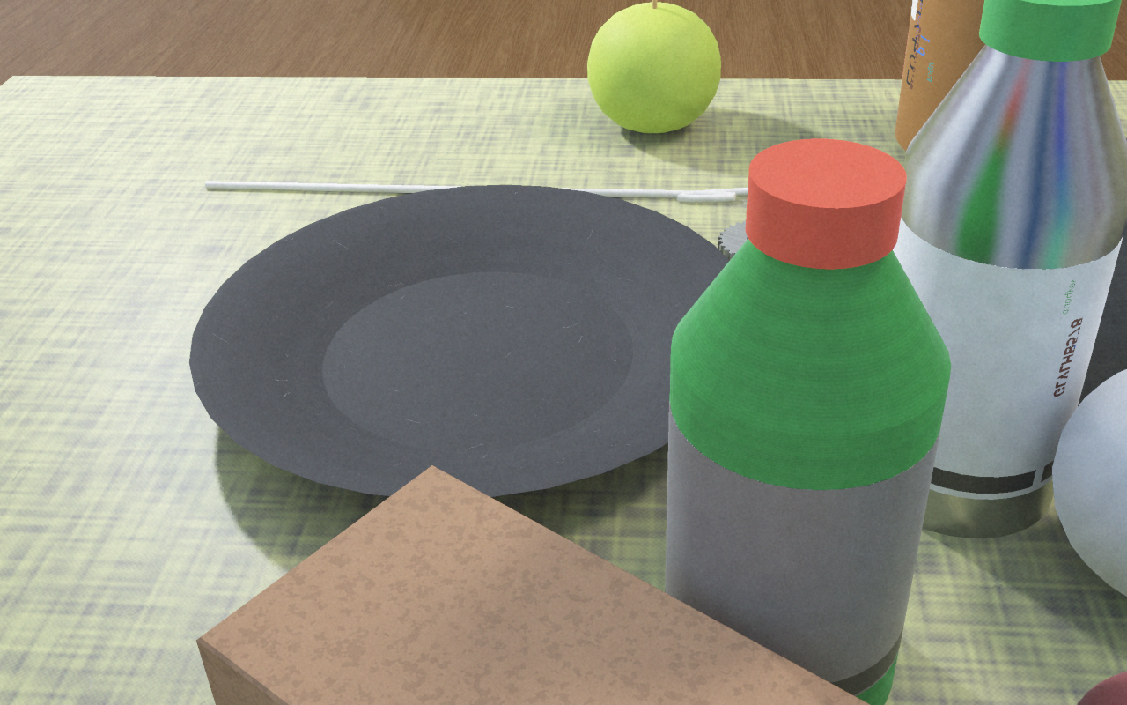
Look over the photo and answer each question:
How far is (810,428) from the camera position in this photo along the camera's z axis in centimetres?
23.2

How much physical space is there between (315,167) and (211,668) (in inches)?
13.16

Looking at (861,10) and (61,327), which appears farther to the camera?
(861,10)

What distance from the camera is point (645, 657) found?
0.826 feet

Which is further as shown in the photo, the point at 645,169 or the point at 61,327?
the point at 645,169

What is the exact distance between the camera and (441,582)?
0.272 metres

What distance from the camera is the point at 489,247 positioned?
0.473 meters

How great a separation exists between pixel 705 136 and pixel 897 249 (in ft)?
0.864

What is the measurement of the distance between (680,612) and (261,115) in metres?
0.429

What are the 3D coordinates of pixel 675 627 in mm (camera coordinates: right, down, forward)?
(24, 59, 258)

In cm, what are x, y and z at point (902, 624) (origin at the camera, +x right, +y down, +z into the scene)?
(8.0, 6.4, 28.3)

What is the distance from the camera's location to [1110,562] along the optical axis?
0.983ft

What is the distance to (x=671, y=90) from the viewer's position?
0.540 meters

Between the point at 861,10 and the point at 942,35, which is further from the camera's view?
the point at 861,10

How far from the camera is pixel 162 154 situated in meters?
0.574

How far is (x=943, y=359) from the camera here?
24.6 cm

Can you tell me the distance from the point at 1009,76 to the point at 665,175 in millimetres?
263
